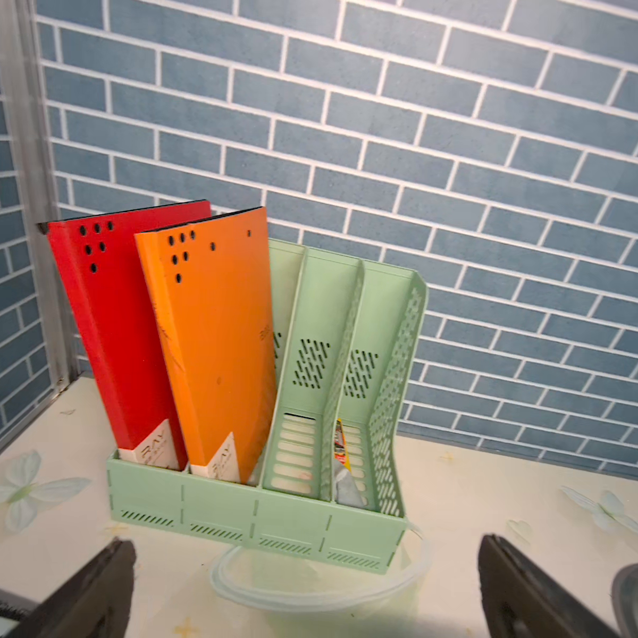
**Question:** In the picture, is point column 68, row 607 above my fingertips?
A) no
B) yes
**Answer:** A

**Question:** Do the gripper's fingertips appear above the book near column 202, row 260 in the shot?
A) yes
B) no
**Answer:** B

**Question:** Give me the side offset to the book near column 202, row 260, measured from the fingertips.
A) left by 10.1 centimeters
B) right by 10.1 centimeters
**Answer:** A

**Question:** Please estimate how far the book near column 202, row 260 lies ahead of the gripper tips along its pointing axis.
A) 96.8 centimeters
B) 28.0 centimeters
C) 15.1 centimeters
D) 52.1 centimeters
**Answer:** B

